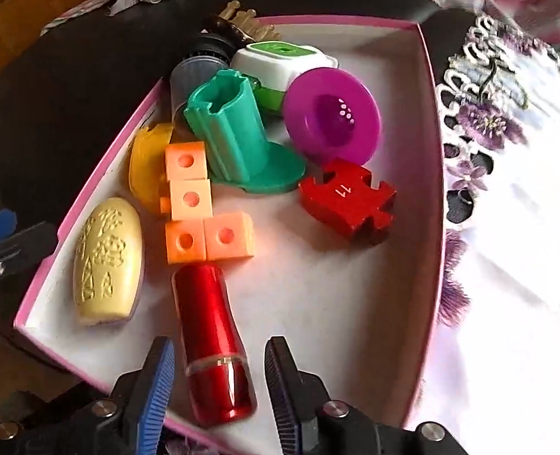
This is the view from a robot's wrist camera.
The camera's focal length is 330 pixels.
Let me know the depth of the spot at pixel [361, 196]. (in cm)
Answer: 15.5
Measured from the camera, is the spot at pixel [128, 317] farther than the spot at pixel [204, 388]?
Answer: yes
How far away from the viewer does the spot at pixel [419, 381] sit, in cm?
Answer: 9.6
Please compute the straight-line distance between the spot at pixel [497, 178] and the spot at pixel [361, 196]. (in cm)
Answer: 10.1
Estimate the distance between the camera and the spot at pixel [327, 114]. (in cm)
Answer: 17.5
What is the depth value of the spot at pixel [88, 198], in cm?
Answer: 17.6
